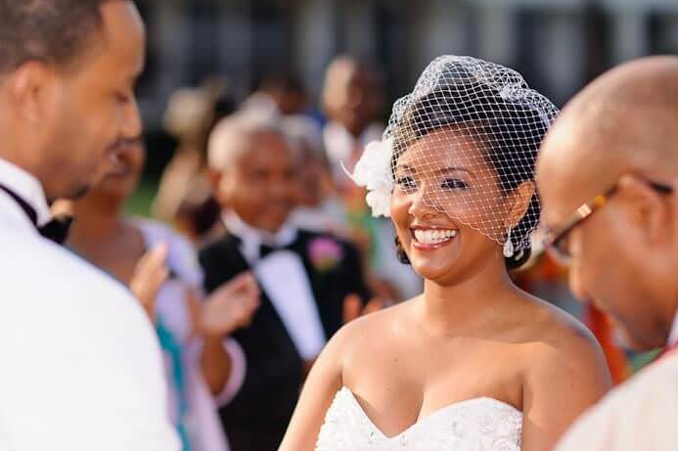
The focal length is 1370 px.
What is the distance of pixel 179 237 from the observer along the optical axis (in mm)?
5697

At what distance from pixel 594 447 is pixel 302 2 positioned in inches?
1199

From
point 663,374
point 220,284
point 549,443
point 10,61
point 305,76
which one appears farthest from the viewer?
point 305,76

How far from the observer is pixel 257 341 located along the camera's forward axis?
213 inches

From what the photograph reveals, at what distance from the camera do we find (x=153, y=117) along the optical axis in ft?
103

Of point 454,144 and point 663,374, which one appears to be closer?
point 663,374

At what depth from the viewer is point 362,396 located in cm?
330

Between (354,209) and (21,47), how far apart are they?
597cm

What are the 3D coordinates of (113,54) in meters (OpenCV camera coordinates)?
(-0.42, -0.32, 2.53)

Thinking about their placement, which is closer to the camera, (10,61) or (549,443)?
(10,61)

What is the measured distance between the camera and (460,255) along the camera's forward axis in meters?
3.36

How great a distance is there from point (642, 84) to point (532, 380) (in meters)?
1.17

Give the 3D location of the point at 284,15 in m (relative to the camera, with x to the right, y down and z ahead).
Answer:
(-1.31, -5.03, 32.69)

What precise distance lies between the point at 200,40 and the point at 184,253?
27479 mm

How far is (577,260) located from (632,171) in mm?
190

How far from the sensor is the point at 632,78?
2096 millimetres

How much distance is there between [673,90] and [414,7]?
1116 inches

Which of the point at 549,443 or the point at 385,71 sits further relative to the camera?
the point at 385,71

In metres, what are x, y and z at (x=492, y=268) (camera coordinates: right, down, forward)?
(0.38, 0.11, 3.39)

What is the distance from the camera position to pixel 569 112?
2.10 meters

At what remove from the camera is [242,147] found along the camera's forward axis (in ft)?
19.5

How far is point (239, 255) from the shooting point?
18.8 ft

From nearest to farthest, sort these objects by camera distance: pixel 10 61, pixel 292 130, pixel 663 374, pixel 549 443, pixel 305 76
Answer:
pixel 663 374
pixel 10 61
pixel 549 443
pixel 292 130
pixel 305 76
